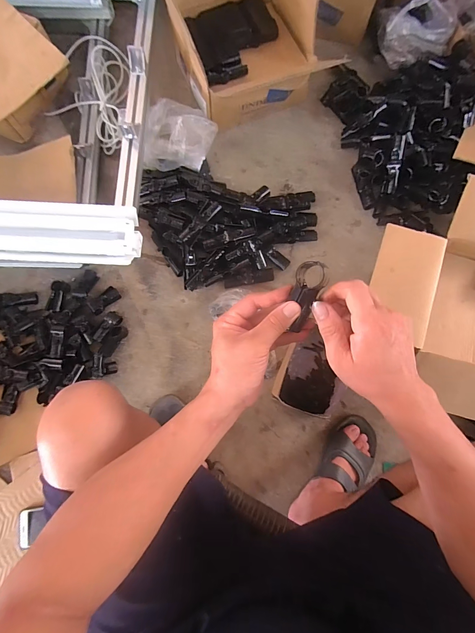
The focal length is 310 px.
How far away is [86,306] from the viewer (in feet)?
2.525

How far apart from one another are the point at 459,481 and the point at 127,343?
694 mm

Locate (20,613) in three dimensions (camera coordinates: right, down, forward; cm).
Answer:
(-18.0, 24.6, 25.3)

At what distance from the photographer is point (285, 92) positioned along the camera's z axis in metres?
0.856

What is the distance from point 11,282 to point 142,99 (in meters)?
0.575

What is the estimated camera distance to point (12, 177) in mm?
869

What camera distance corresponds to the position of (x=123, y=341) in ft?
2.523

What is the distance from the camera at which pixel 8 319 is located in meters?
0.748

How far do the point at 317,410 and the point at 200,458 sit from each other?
456 millimetres

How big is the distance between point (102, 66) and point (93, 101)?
0.443 feet

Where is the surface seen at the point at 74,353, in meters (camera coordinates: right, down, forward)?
(-0.392, 0.088, 0.733)

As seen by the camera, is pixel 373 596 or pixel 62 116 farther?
pixel 62 116

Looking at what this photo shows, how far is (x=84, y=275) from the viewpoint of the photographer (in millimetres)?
798

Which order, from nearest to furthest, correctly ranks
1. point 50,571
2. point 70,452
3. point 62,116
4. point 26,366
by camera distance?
point 50,571
point 70,452
point 26,366
point 62,116

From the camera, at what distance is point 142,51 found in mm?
763

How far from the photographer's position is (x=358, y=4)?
35.35 inches

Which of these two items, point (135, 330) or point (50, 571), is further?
point (135, 330)

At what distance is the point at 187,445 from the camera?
312 millimetres

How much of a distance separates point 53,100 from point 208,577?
48.03 inches

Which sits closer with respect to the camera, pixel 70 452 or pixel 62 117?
pixel 70 452

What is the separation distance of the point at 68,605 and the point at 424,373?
65.7cm

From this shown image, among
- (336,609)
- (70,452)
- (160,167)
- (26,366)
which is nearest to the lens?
(70,452)

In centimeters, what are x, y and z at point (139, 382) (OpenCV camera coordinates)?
(-24.0, 16.1, 74.7)
